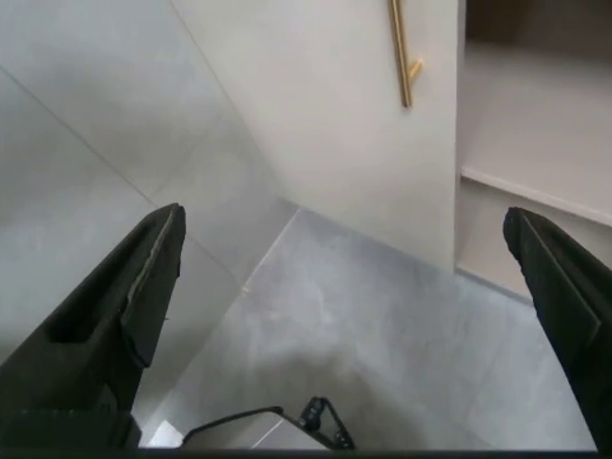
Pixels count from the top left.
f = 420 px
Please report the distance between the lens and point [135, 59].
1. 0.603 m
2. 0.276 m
1.
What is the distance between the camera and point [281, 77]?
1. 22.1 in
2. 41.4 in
1.
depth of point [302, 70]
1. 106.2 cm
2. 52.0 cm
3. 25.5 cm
2.
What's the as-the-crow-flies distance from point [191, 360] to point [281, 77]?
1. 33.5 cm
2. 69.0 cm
2.
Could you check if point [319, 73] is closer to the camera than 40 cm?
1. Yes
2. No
2.
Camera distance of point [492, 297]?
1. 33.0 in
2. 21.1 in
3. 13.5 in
1.
